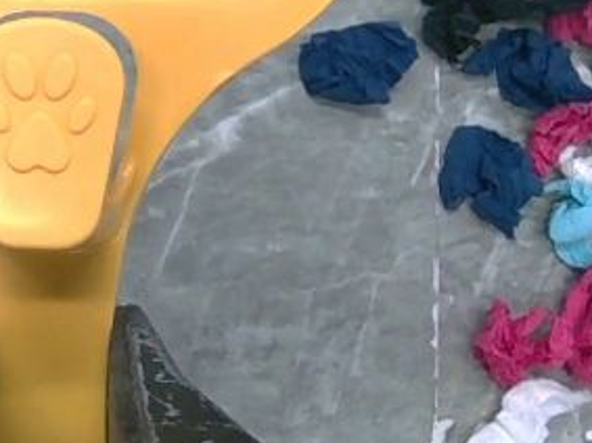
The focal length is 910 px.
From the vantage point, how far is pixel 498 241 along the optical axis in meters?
0.491

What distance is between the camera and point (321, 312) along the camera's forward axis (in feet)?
1.463

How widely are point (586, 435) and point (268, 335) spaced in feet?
0.558

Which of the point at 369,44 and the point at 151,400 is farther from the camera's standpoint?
the point at 369,44

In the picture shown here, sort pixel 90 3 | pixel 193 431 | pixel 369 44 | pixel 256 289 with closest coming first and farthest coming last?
1. pixel 193 431
2. pixel 90 3
3. pixel 256 289
4. pixel 369 44

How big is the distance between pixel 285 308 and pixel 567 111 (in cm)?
18.3

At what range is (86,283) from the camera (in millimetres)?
126

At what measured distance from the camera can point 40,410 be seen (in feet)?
0.425

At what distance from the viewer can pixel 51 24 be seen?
0.108m

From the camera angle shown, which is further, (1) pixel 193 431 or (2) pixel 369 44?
(2) pixel 369 44

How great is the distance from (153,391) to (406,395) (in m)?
0.365

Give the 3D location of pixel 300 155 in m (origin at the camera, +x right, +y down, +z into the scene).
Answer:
(0.000, -0.033, 0.459)

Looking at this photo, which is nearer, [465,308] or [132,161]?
[132,161]

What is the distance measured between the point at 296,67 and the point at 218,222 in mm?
93

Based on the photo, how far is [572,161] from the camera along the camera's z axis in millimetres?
499

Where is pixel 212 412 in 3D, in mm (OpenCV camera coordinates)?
(-9, 20, 97)

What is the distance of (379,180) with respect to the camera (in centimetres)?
47.3

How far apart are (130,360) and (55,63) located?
38 mm

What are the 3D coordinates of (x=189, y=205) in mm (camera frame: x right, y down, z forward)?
(-52, -8, 432)

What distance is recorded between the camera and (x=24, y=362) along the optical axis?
4.99 inches

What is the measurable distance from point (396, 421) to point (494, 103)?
177mm

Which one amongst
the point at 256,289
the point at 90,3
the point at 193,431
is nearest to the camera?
the point at 193,431

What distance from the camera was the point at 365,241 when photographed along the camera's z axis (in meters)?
0.463
